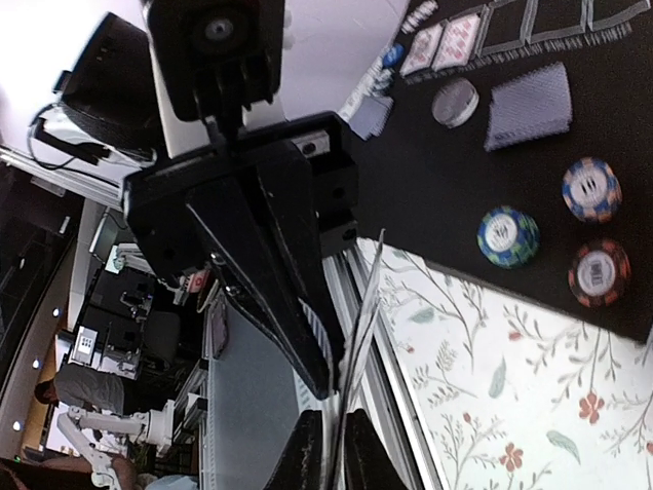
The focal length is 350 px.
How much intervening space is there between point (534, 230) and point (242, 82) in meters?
0.22

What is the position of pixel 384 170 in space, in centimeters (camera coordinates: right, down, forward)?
(7.4, -9.6, 43.7)

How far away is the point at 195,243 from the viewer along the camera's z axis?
0.14 meters

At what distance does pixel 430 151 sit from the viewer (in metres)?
0.37

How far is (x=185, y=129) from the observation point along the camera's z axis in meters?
0.14

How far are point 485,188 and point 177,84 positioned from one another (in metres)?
0.27

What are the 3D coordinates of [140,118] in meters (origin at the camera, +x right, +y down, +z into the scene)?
(-0.100, -0.067, 0.161)

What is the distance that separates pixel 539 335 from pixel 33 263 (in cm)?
664.8

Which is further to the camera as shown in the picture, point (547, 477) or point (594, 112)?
point (594, 112)

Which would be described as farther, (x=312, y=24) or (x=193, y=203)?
(x=312, y=24)

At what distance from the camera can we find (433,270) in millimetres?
311

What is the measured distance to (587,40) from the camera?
21.5cm

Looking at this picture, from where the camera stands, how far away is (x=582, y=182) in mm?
186

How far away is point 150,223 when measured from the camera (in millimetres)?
121

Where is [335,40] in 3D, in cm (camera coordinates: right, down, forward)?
(1.7, -40.8, 61.9)

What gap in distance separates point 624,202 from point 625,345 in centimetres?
9.2

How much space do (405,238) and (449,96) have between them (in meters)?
0.17

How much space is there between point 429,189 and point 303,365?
293mm

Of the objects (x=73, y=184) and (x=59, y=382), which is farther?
(x=59, y=382)

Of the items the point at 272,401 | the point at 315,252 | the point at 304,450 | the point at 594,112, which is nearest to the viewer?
the point at 304,450

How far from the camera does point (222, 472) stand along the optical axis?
533 mm

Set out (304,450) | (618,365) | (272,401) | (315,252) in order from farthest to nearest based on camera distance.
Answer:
(272,401) → (618,365) → (315,252) → (304,450)

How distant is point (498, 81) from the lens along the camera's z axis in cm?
30.8
